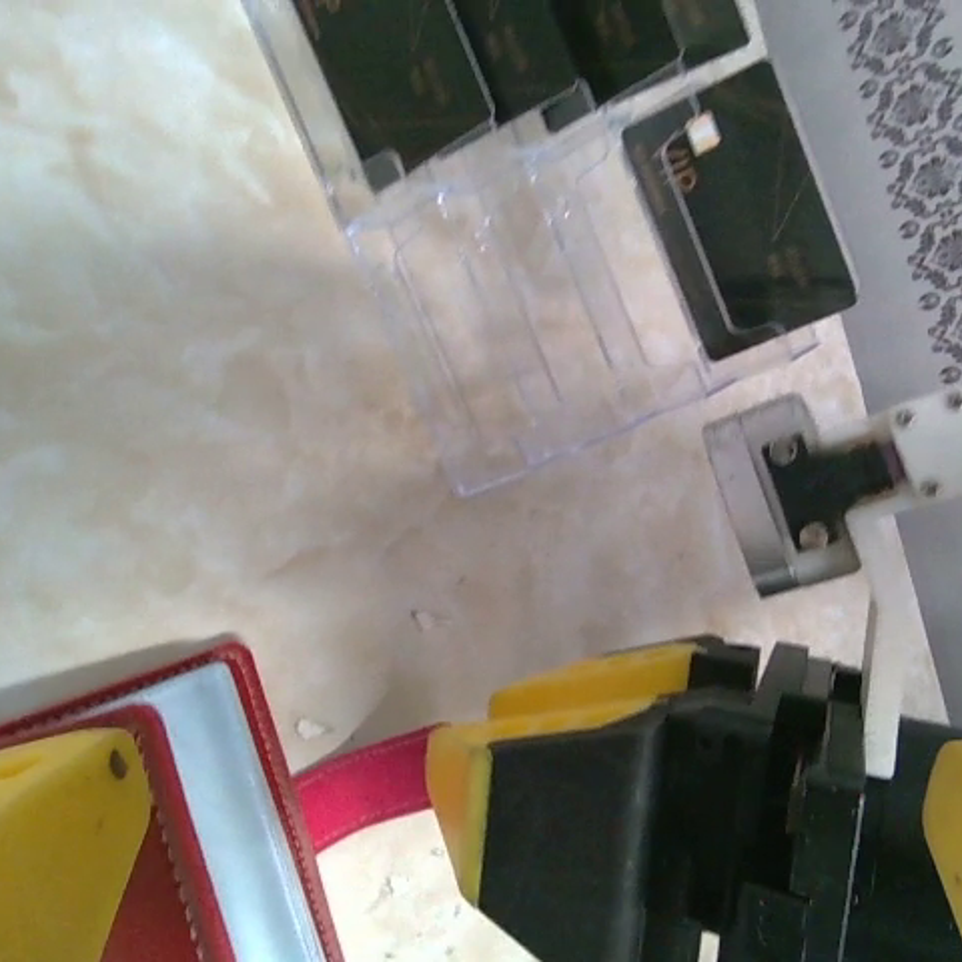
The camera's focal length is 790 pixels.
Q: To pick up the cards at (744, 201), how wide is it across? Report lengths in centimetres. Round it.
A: 5
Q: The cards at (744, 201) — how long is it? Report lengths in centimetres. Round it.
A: 9
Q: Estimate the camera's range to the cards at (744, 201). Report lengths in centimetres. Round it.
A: 27
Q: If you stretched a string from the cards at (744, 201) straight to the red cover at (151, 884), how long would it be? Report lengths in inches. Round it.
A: 10
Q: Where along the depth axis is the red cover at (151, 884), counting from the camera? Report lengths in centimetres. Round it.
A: 17
